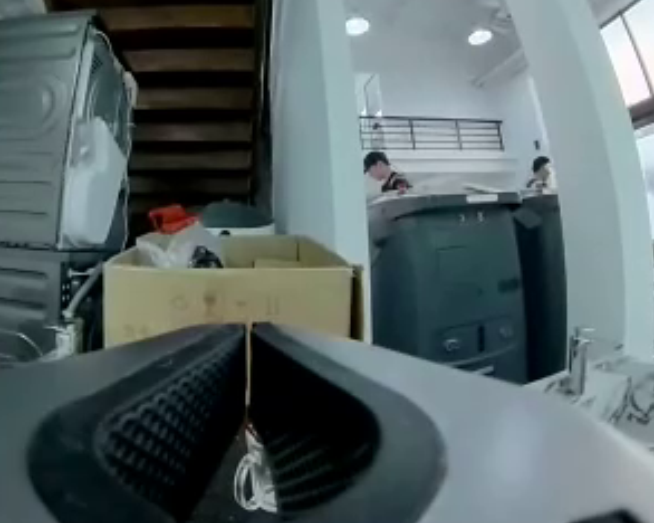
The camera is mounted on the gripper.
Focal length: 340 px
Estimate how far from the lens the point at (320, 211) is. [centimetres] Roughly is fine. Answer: 109cm
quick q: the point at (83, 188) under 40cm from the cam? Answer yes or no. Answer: No
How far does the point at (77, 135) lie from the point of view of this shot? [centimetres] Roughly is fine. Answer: 82cm
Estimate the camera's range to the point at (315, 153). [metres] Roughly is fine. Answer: 1.11m
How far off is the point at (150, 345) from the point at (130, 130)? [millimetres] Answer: 1515mm
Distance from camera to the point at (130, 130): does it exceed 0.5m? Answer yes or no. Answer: Yes
